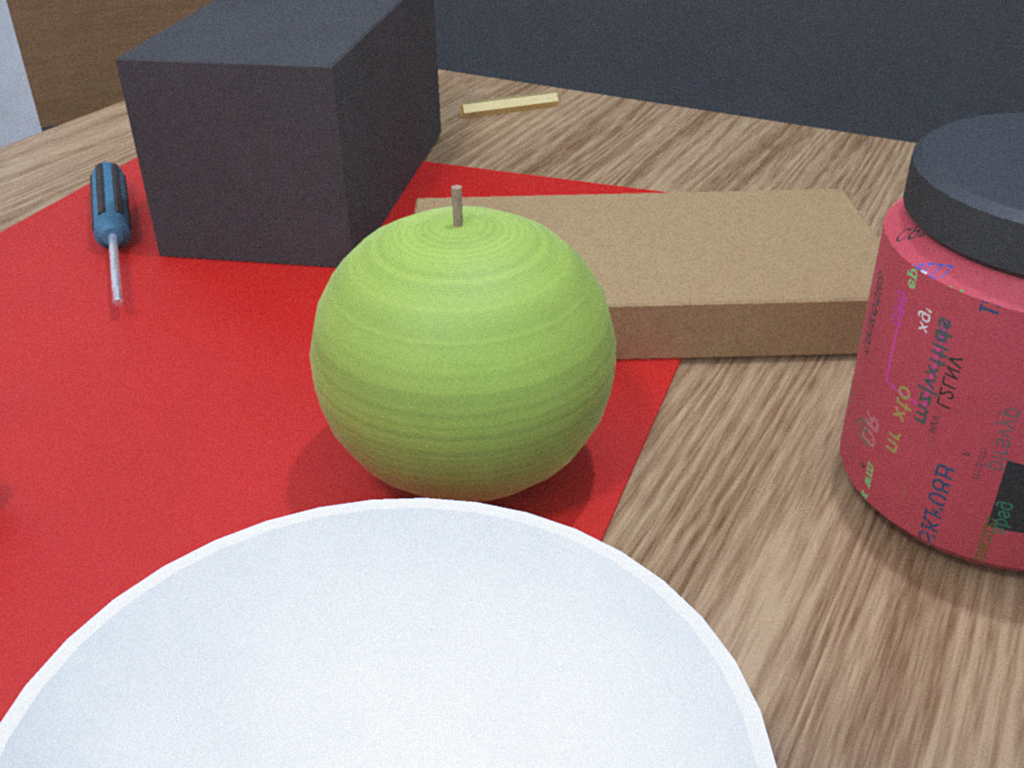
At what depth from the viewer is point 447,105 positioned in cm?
57.4

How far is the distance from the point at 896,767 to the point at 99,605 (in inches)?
7.40

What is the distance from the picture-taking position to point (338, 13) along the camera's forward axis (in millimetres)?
420

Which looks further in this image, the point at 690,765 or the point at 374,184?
the point at 374,184

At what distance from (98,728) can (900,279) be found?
19.9 centimetres

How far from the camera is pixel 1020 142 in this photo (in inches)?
9.87

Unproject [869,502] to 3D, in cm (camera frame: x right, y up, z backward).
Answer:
(9.6, -3.2, -27.6)

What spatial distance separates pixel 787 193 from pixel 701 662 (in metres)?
0.27

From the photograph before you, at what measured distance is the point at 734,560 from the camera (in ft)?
0.88

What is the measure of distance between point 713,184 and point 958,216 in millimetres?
252

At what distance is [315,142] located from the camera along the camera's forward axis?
0.38m

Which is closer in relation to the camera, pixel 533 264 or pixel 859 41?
pixel 533 264

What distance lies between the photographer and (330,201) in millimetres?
389

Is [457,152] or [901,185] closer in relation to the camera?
[901,185]

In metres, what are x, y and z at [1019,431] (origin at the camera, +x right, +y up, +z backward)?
(0.116, -0.011, -0.235)

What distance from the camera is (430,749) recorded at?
21.3 cm

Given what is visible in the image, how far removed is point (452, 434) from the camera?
0.24 metres
